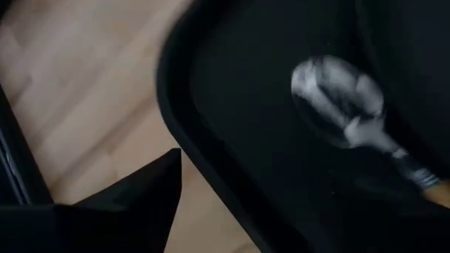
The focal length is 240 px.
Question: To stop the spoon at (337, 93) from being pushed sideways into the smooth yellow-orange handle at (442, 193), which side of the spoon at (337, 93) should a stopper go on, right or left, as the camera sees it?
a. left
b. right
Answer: b

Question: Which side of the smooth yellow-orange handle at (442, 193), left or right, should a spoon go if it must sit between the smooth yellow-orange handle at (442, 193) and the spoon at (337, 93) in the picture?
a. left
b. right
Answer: a

